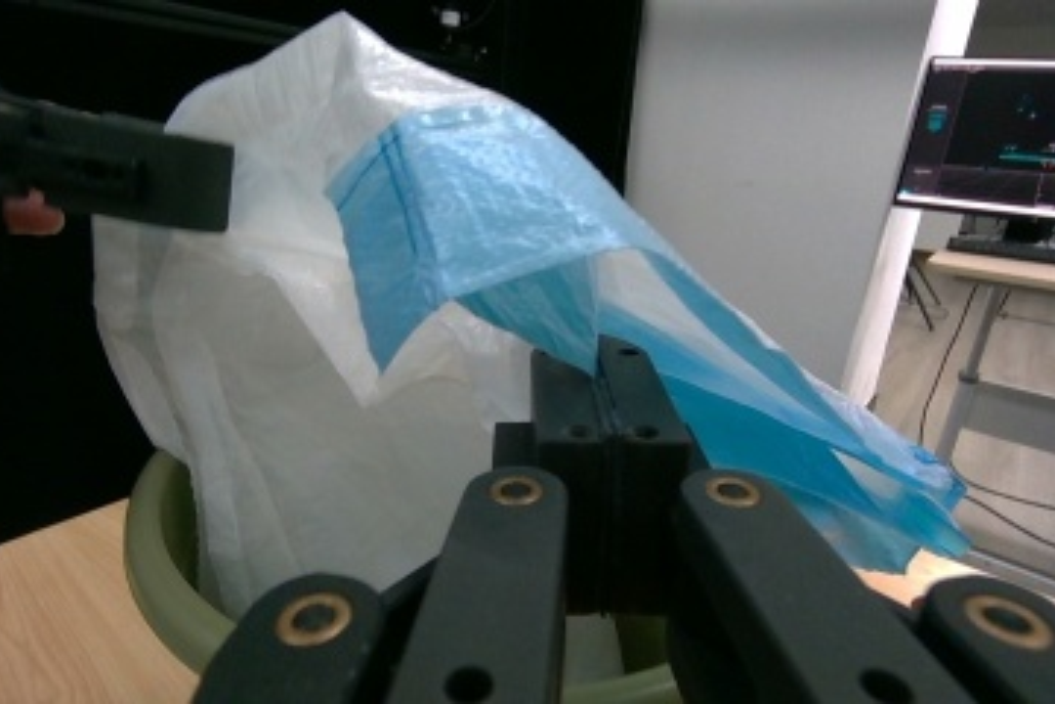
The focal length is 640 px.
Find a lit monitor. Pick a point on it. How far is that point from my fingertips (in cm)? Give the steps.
Where the fingertips would meet: pixel (579, 388), depth ≈ 11.2 cm
Lit monitor: pixel (1038, 133), depth ≈ 145.1 cm
Ahead = object depth - fingertip depth = 145.1 - 11.2 = 133.9 cm
Right of the fingertips ≈ 116.1 cm
Down from the fingertips ≈ -50.6 cm
Straight-line distance = sqrt(ahead^2 + right^2 + down^2) = sqrt(133.9^2 + 116.1^2 + (-50.6)^2) = 184.3 cm
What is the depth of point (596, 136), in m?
1.716
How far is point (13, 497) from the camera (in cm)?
102.8
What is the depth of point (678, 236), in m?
1.903
